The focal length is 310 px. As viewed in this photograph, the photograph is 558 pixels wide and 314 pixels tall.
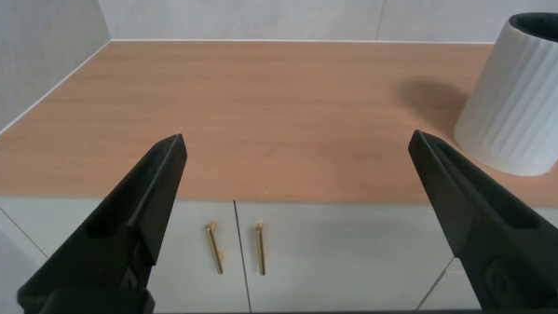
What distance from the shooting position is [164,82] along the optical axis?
692 mm

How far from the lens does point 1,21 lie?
1.784 feet

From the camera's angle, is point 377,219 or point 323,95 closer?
point 377,219

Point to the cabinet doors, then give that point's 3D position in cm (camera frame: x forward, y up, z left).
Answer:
(333, 255), at (57.4, -18.6, -10.2)

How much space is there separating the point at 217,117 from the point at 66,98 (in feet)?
1.111

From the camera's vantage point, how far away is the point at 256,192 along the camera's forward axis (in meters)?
0.433

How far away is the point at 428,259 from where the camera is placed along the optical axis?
1.901 feet

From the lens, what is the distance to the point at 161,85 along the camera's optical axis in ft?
2.229

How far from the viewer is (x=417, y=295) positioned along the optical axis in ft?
2.304

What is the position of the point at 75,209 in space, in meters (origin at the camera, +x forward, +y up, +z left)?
(0.484, -0.084, 0.328)

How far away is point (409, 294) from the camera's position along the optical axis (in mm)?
699

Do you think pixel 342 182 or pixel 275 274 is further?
pixel 275 274

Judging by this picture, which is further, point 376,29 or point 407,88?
point 376,29

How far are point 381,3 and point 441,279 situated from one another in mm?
705

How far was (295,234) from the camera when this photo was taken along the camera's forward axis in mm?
520

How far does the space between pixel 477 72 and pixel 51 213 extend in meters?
0.947

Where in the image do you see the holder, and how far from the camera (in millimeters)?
(525, 96), 405 millimeters

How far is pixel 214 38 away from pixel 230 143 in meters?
0.514

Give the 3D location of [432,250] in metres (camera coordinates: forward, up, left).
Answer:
(0.553, -0.169, -0.279)
